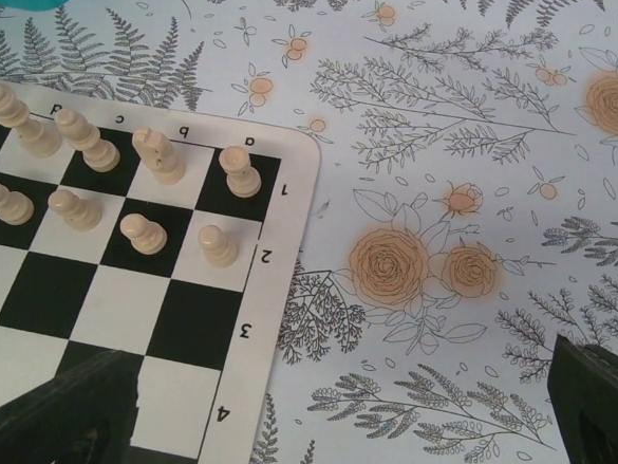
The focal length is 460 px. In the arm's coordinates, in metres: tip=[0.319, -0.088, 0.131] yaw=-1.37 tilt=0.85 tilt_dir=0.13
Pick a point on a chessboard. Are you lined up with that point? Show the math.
Chessboard: pixel (32, 290)
Where the gripper would land if lowered straight down: (336, 393)
Gap right in the image ~ -0.148 m
Gap up in the image ~ 0.044 m
Image right, in the arm's axes = (cos(yaw), sin(yaw)) = (cos(-1.37), sin(-1.37)) = (0.199, -0.980)
Image up, in the arm's axes = (-sin(yaw), cos(yaw)) = (0.980, 0.199)
Move = gap right * image right + gap up * image up = -0.148 * (0.199, -0.980) + 0.044 * (0.980, 0.199) = (0.014, 0.154) m
Target = tip + move = (0.319, -0.088) + (0.014, 0.154) = (0.333, 0.066) m
Length of the move = sqrt(0.014**2 + 0.154**2) = 0.155 m
Lined up (within 0.02 m)? 0.155 >= 0.02, so no
